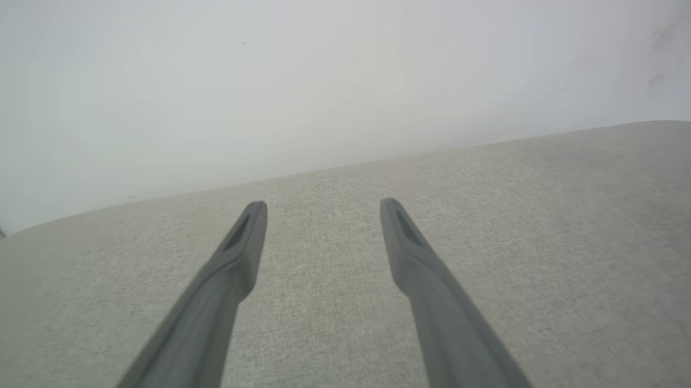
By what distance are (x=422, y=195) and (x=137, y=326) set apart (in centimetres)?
26.0

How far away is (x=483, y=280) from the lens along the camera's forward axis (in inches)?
7.81

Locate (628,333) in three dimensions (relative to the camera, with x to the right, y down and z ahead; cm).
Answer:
(16.2, 8.0, 15.9)

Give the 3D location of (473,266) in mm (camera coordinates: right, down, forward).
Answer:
(93, 53, 209)

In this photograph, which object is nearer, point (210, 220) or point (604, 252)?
point (604, 252)

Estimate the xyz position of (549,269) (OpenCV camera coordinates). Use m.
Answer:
(0.143, 0.053, 0.200)

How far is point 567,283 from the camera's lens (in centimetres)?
19.0

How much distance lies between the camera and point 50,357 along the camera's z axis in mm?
173

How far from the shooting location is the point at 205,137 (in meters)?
0.490

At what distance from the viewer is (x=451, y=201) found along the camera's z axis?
0.280 meters

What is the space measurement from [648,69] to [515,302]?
727 mm

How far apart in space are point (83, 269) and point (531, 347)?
1.168 ft

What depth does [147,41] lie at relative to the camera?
40.7 centimetres

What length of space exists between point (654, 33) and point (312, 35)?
2.209ft

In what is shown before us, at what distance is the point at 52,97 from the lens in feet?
1.383

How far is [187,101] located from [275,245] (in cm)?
34.7

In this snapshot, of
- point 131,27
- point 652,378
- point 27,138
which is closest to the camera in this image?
point 652,378

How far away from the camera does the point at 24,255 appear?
28.5 centimetres

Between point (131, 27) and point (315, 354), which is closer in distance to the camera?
point (315, 354)

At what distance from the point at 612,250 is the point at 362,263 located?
0.611 feet

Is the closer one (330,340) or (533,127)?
(330,340)

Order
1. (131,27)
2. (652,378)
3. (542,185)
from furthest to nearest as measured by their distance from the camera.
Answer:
(131,27) > (542,185) > (652,378)

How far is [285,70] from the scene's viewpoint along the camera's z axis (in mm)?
457
